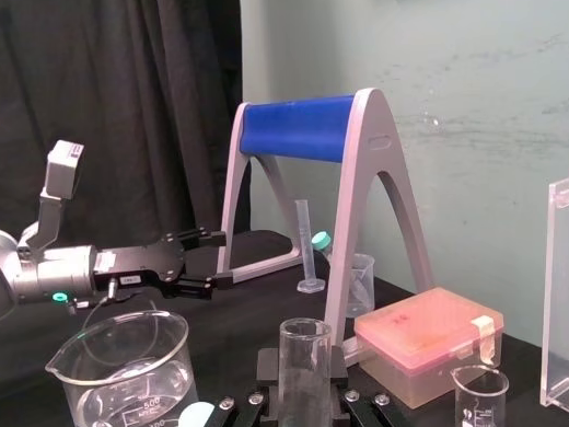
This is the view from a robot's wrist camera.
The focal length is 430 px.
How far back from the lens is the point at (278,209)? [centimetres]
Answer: roughly 142 centimetres
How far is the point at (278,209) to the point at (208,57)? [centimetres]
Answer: roughly 57 centimetres
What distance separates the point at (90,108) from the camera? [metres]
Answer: roughly 1.18 metres
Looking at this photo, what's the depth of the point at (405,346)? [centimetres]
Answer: roughly 38 centimetres
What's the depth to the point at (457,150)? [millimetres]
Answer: roughly 793 millimetres
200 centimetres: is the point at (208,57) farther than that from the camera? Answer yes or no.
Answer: no
